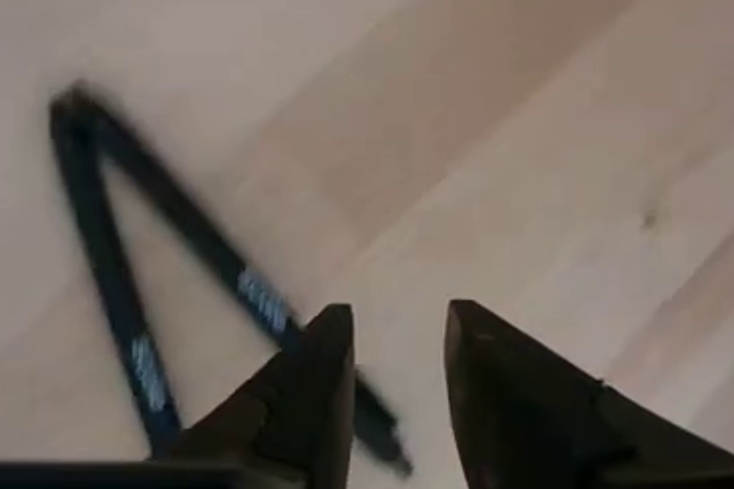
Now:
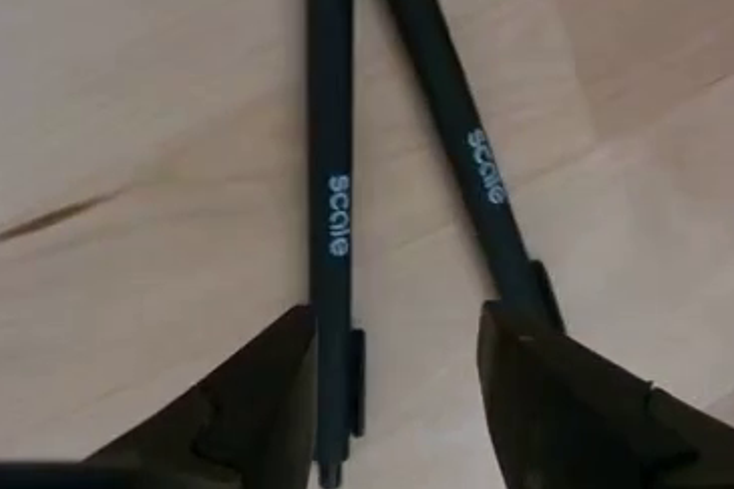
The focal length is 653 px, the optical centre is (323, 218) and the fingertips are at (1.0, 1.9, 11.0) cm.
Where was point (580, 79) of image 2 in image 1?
[329, 198]
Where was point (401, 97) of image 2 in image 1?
[175, 258]
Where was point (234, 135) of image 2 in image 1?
[44, 330]
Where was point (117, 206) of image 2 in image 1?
out of view
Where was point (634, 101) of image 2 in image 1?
[383, 201]
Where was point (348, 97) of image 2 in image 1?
[125, 275]
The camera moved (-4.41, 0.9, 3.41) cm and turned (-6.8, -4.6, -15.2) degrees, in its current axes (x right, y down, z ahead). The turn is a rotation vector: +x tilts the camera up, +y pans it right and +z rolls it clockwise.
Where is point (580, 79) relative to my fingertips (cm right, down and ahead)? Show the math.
Same point in image 1: (329, 198)
Lens distortion: small
With the camera's turn undone = (329, 198) rotated by (6.8, 4.6, 15.2) degrees = (397, 130)
Shift in x = 397 − 580 = -183 px
Pixels from centre = 397 − 323 = 74 px
Depth = (focal length × move right − pixels from centre × move ahead) / shift = (653 × (-4.41) − 74 × 3.41) / (-183) = (-2879.73 − 252.34) / (-183) = -3132.07 / (-183) = 17.1 cm
Right of the camera = (x − centre x) × depth / focal length = (580 − 323) × 17.1 / 653 = 6.7 cm
Down from the camera = (y − centre y) × depth / focal length = (79 − 218) × 17.1 / 653 = -3.6 cm
From the fingertips = (right, down, depth) − fingertips = (6.7, -3.6, 17.1) − (1.0, 1.9, 11.0) = (5.7, -5.5, 6.1) cm
Is that point where the fingertips would close? no
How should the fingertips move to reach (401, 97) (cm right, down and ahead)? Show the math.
Same point in image 1: (175, 258)
Lens distortion: small
With the camera's turn undone = (175, 258) rotated by (6.8, 4.6, 15.2) degrees = (233, 148)
Shift in x = 233 − 401 = -168 px
Pixels from centre = 233 − 323 = -90 px
Depth = (focal length × move right − pixels from centre × move ahead) / shift = (653 × (-4.41) − (-90) × 3.41) / (-168) = (-2879.73 − (-306.9)) / (-168) = -2572.83 / (-168) = 15.3 cm
Right of the camera = (x − centre x) × depth / focal length = (401 − 323) × 15.3 / 653 = 1.8 cm
Down from the camera = (y − centre y) × depth / focal length = (97 − 218) × 15.3 / 653 = -2.8 cm
From the fingertips = (right, down, depth) − fingertips = (1.8, -2.8, 15.3) − (1.0, 1.9, 11.0) = (0.8, -4.7, 4.3) cm
Is that point where the fingertips would close? no
